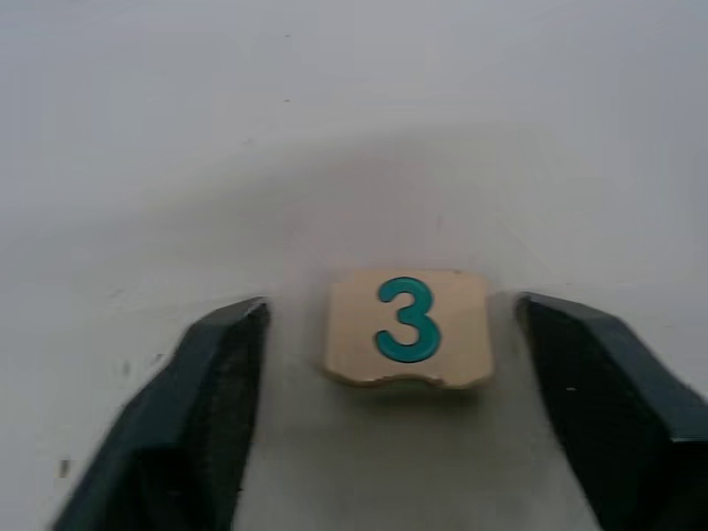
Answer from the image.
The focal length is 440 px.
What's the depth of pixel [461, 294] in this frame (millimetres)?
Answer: about 99 millimetres
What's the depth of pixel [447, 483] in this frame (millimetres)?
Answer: about 82 millimetres
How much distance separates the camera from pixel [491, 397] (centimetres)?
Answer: about 9 centimetres
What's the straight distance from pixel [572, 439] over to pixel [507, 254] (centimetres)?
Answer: about 4 centimetres
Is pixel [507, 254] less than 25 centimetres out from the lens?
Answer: yep
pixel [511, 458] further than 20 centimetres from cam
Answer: nope
